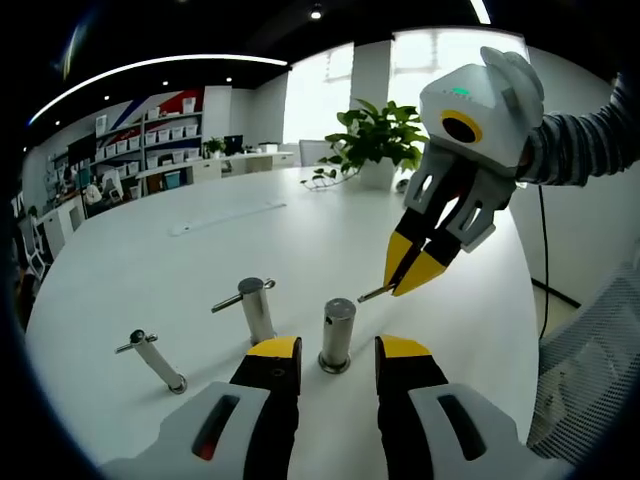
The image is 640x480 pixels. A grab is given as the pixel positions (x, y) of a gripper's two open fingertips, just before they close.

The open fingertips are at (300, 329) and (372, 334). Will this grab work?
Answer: Yes

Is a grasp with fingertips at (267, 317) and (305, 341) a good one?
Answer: No

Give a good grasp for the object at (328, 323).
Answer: [[301, 330], [373, 342]]

